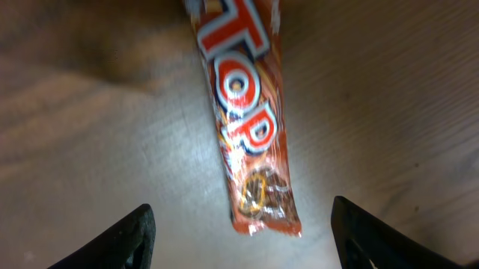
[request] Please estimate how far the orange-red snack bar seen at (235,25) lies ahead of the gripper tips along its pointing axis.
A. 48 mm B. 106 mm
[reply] A.
